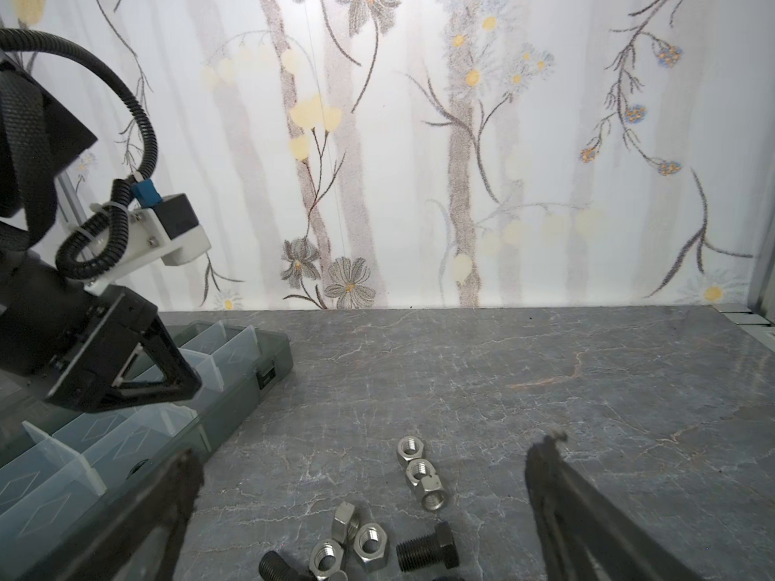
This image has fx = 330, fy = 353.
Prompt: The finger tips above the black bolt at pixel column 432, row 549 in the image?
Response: yes

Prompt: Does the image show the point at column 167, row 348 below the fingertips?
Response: no

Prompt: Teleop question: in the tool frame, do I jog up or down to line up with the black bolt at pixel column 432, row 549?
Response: down

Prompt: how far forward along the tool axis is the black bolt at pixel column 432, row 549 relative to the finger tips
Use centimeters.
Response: about 6.3 cm

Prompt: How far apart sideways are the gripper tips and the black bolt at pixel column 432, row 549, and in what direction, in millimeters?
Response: right 52 mm

